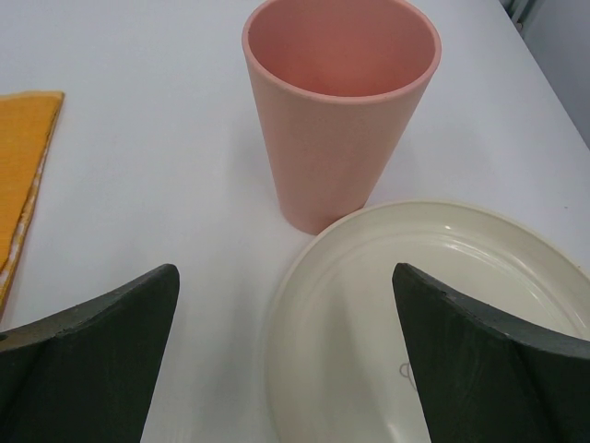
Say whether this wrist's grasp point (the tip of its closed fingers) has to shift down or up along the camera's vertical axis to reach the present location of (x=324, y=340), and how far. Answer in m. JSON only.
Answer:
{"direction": "down", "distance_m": 0.048}

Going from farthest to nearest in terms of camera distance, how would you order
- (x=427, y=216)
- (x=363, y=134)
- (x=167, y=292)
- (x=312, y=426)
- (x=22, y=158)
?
(x=22, y=158)
(x=427, y=216)
(x=312, y=426)
(x=363, y=134)
(x=167, y=292)

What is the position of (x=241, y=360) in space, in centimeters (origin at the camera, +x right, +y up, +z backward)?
(-3.0, -7.8, -20.7)

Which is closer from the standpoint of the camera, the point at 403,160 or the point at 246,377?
the point at 246,377

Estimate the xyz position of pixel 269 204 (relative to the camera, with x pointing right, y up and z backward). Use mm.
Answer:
(-19, 15, -266)

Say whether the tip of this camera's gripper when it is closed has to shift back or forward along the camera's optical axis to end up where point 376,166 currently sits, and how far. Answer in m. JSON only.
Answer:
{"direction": "forward", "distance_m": 0.043}

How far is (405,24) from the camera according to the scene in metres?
0.175

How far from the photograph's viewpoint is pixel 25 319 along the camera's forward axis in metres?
0.217

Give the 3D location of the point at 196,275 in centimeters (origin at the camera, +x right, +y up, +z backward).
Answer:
(-6.4, -3.3, -23.5)

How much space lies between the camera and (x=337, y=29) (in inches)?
7.64

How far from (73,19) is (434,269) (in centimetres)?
45.4

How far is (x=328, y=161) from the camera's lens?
177 millimetres

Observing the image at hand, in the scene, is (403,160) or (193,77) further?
(193,77)

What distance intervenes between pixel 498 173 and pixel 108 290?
0.297 meters

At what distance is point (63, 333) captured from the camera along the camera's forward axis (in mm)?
79

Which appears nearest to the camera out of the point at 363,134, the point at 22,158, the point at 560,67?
the point at 363,134

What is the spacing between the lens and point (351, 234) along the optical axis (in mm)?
235

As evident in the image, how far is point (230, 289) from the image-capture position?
9.08 inches

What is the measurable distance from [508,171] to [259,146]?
201 millimetres

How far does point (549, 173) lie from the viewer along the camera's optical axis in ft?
0.933

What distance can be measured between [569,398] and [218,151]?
273 millimetres

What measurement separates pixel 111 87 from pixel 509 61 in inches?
15.43

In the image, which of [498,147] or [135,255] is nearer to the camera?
[135,255]

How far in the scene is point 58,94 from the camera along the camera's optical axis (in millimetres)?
324

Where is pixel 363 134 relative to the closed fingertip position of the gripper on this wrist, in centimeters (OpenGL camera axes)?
(3.4, 6.0, -0.9)

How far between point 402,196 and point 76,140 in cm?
26.8

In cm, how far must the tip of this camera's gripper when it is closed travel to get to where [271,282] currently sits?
8.7
